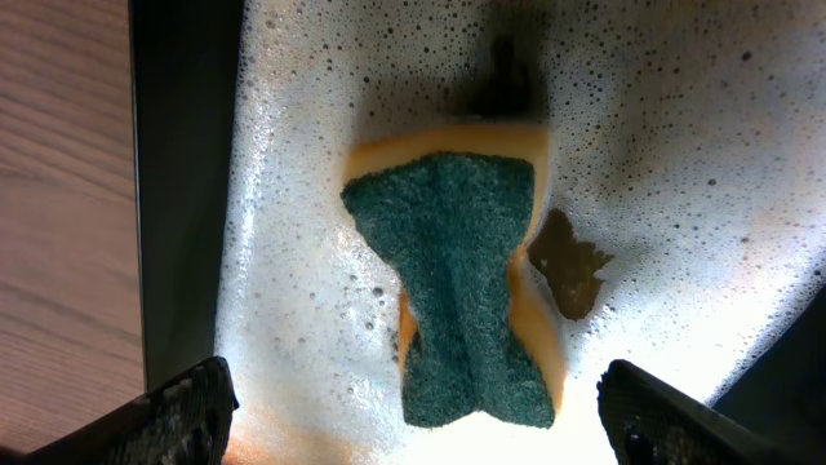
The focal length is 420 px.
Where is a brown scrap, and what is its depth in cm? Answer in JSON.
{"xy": [567, 264], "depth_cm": 13.0}
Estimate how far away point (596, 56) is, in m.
0.105
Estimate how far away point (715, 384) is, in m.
0.137
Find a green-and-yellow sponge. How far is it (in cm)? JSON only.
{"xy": [466, 297], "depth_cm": 10.0}
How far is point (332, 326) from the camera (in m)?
0.156
